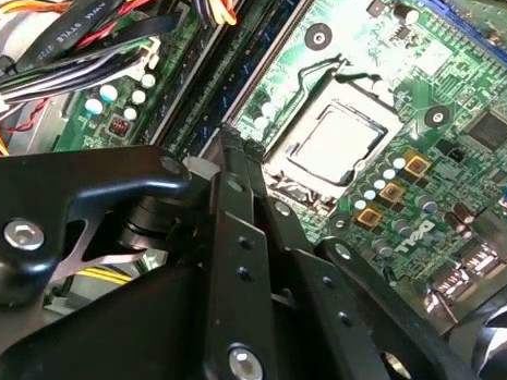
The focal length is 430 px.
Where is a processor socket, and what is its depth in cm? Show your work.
Position in the image: (345, 127)
Opposite edges: (289, 194), (370, 95)
Size in the image = sqrt((370 - 289)^2 + (194 - 95)^2) = 128 px
Physical size: about 6.3 cm
Depth = focal length * physical size / size in the image = 430 * 6.3 / 128 = 21.2 cm
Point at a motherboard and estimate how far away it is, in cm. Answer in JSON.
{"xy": [383, 68], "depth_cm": 19.6}
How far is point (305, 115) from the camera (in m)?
0.20
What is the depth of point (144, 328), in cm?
7.0
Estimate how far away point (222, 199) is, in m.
0.11
